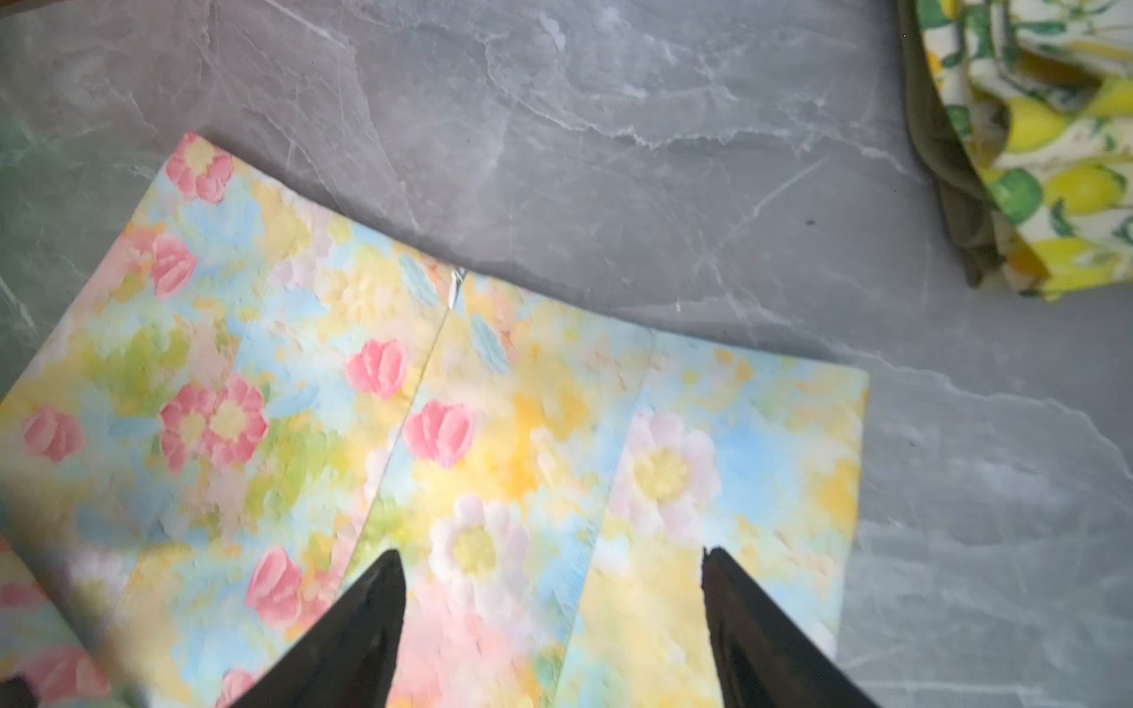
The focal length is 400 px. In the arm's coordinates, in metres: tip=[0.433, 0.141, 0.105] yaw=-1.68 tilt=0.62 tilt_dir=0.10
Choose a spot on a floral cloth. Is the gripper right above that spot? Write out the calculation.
Floral cloth: at (285, 402)
Spot straight below the gripper: (585, 492)
Gap right in the image: about -0.161 m
Gap up in the image: about 0.039 m
Image right, in the arm's axes = (cos(yaw), sin(yaw)) = (cos(-1.68), sin(-1.68)) = (-0.109, -0.994)
Image up, in the arm's axes = (-sin(yaw), cos(yaw)) = (0.994, -0.109)
Move = gap right * image right + gap up * image up = -0.161 * (-0.109, -0.994) + 0.039 * (0.994, -0.109) = (0.056, 0.156) m
Target = tip + move = (0.433, 0.141) + (0.056, 0.156) = (0.489, 0.297) m
Distance to move = sqrt(0.056^2 + 0.156^2) = 0.166 m
Lined up (within 0.02 m)? 0.166 >= 0.02, so no
